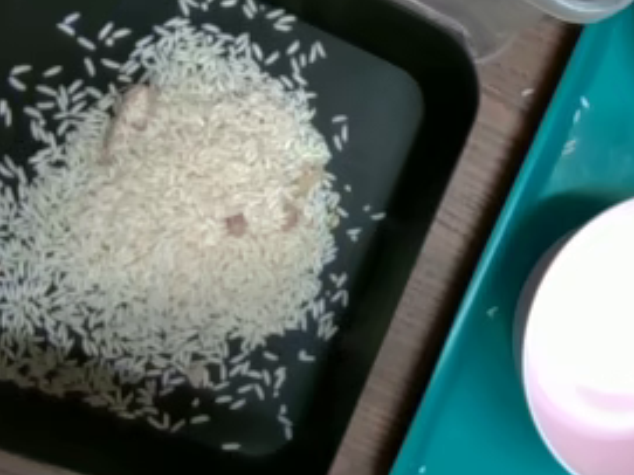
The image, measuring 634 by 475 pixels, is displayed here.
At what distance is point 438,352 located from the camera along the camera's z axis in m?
0.31

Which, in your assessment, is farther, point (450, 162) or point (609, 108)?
point (609, 108)

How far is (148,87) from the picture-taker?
29.3 cm

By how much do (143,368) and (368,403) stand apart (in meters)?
0.09

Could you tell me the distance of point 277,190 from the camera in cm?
30.0

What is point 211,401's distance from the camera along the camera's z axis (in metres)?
0.30

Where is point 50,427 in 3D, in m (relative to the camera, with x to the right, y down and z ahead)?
(-0.098, 0.071, 0.298)

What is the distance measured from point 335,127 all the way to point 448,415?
5.00 inches

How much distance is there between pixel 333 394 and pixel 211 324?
0.179 feet

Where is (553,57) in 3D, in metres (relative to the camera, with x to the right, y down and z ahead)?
(0.099, -0.075, 0.310)

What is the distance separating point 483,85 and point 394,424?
145 millimetres

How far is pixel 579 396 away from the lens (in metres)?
0.30

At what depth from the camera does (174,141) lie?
29.5 cm

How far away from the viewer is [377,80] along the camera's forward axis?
0.30m

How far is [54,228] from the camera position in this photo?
29.3 cm

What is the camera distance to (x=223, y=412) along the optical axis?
0.30 metres

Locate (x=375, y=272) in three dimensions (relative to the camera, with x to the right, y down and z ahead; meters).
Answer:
(0.024, 0.014, 0.303)

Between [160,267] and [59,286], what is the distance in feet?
0.12

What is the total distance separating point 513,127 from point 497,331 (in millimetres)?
85
